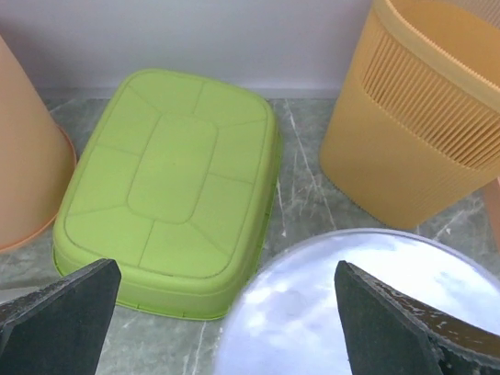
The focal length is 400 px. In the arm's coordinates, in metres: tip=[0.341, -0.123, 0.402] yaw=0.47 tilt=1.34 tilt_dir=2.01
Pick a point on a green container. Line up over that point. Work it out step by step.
Green container: pixel (168, 202)
Where the gripper would land: (206, 367)
Offset right in the image ~ -0.058 m
Offset up in the image ~ 0.186 m
Image right, in the arm's axes = (cos(yaw), sin(yaw)) = (cos(0.47), sin(0.47)) = (0.892, 0.453)
Image up, in the arm's axes = (-sin(yaw), cos(yaw)) = (-0.453, 0.892)
Move = offset right * image right + offset up * image up = -0.058 * (0.892, 0.453) + 0.186 * (-0.453, 0.892) = (-0.136, 0.140) m
New position = tip + move = (0.341, -0.123) + (-0.136, 0.140) = (0.205, 0.017) m
Length of the move = sqrt((-0.136)**2 + 0.140**2) = 0.195 m
Already lined up (within 0.02 m)? 0.195 >= 0.02, so no
